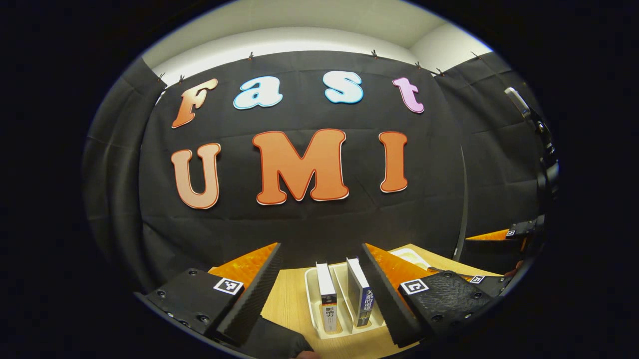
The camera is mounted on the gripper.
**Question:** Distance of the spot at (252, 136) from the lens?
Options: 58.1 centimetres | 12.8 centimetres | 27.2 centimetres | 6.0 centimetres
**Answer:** 58.1 centimetres

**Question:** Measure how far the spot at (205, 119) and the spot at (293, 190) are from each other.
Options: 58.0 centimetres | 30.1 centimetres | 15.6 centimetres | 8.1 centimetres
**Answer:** 58.0 centimetres

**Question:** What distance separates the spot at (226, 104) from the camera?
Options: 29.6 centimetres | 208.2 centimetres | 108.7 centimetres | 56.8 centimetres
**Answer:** 56.8 centimetres

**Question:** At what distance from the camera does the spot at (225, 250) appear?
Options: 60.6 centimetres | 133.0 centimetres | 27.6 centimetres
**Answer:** 60.6 centimetres

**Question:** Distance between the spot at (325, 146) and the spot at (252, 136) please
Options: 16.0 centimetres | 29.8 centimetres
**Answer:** 29.8 centimetres

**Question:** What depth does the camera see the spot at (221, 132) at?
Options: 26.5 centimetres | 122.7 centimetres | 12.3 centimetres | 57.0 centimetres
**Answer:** 57.0 centimetres

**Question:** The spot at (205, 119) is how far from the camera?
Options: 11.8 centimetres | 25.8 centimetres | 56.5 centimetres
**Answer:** 56.5 centimetres

